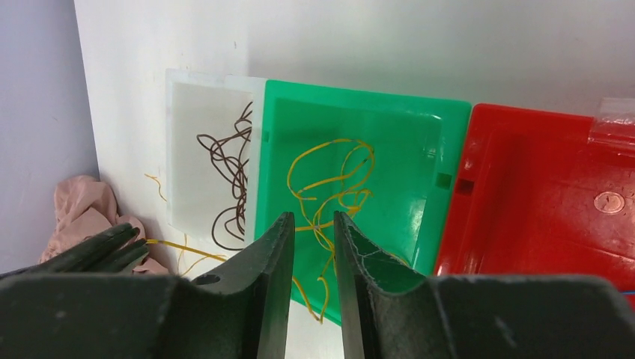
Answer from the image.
Query: Does the camera see the spot at pixel column 546, row 45 at a greater distance than the spot at pixel column 169, row 207?
Result: nope
Query: Is the spot at pixel column 130, row 215 nearer to the camera than the spot at pixel column 332, row 173, or the other way round? Answer in a sentence.
Result: The nearer one is the spot at pixel column 332, row 173.
Query: i need the depth for the spot at pixel column 256, row 116
Answer in a sentence.
Result: The depth is 21.0 centimeters.
